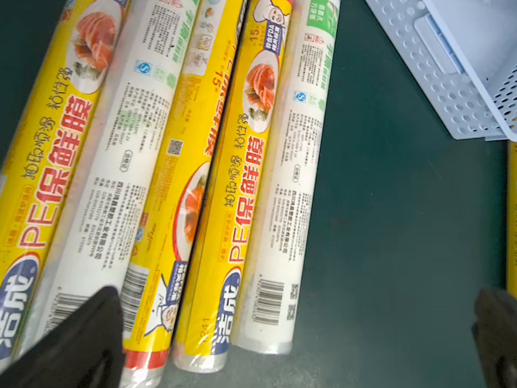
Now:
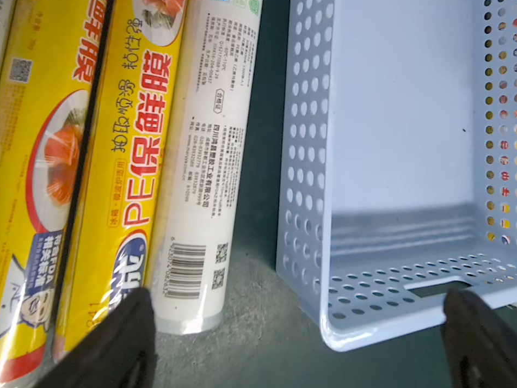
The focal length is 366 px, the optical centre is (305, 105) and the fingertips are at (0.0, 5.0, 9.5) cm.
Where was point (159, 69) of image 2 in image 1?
[256, 149]
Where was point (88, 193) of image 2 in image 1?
[207, 236]
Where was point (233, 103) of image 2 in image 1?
[306, 175]
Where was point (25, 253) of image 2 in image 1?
[168, 274]
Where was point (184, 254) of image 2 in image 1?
[268, 288]
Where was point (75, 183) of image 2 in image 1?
[196, 228]
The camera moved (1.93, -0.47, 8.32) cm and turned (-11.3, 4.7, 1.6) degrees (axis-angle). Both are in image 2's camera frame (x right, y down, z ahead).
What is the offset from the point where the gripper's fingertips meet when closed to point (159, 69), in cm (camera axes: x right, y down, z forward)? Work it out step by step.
In image 1: (256, 149)
Lens distortion: small
With the camera's turn undone = (256, 149) rotated by (11.3, -4.7, -1.6) degrees = (225, 78)
Disparity in x = 225 - 159 = 66 px
Pixels from centre = 225 - 305 = -80 px
Depth = (focal length * move right - pixels from centre * move ahead) / disparity = (366 * 1.93 - (-80) * 8.32) / 66 = (706.38 - (-665.6)) / 66 = 1371.98 / 66 = 20.8 cm
Right of the camera = (x - centre x) * depth / focal length = (159 - 305) * 20.8 / 366 = -8.3 cm
Down from the camera = (y - centre y) * depth / focal length = (69 - 105) * 20.8 / 366 = -2.0 cm
Offset = (right, down, depth) - fingertips = (-8.3, -2.0, 20.8) - (0.0, 5.0, 9.5) = (-8.3, -7.0, 11.3) cm
Would the fingertips close on that exact spot? no
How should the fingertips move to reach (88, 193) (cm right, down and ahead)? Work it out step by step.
In image 1: (207, 236)
Lens distortion: small
With the camera's turn undone = (207, 236) rotated by (11.3, -4.7, -1.6) degrees = (182, 164)
Disparity in x = 182 - 88 = 94 px
Pixels from centre = 182 - 305 = -123 px
Depth = (focal length * move right - pixels from centre * move ahead) / disparity = (366 * 1.93 - (-123) * 8.32) / 94 = (706.38 - (-1023.36)) / 94 = 1729.74 / 94 = 18.4 cm
Right of the camera ≈ -10.9 cm
Down from the camera ≈ 4.1 cm
Offset = (right, down, depth) - fingertips = (-10.9, 4.1, 18.4) - (0.0, 5.0, 9.5) = (-10.9, -0.9, 8.9) cm
Would the fingertips close on that exact spot? no
